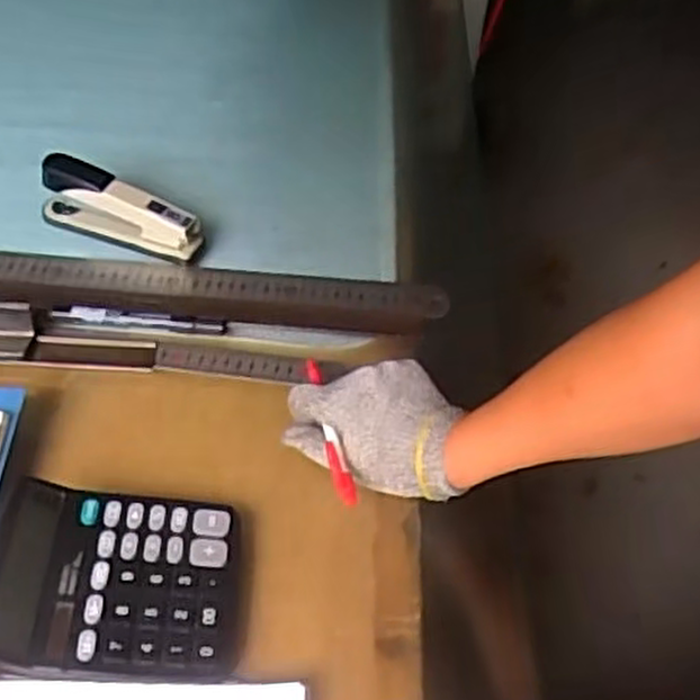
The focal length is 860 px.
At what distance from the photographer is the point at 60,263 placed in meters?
0.737

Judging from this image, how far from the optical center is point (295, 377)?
655mm

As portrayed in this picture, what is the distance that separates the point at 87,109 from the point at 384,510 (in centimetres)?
54.5

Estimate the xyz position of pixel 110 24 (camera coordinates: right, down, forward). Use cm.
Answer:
(-30.5, -41.5, 108.8)

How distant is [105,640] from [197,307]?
11.65 inches

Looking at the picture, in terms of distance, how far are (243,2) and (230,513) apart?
733 mm

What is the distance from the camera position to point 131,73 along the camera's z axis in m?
0.927

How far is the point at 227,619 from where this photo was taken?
1.688 feet

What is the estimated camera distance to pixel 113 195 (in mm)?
732

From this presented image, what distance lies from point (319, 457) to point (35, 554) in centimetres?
19.1

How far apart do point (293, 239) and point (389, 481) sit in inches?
11.21

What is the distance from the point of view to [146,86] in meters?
0.913

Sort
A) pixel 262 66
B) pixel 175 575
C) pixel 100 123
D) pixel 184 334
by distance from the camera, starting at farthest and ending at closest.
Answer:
pixel 262 66, pixel 100 123, pixel 184 334, pixel 175 575

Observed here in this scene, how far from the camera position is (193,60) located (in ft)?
3.133

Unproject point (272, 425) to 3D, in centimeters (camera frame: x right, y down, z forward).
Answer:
(-5.6, 5.5, 61.8)

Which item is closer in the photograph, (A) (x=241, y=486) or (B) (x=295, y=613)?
(B) (x=295, y=613)

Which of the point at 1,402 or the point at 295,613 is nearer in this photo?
the point at 295,613

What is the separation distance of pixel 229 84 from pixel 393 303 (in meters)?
0.373

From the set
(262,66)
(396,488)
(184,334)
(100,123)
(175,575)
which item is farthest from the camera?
(262,66)

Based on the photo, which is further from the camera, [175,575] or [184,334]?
[184,334]

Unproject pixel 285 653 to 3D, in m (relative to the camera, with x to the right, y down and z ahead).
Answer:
(-0.038, 0.178, 0.506)

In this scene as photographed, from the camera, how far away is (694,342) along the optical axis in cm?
39.8

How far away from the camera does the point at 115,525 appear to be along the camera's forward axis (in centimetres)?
53.8
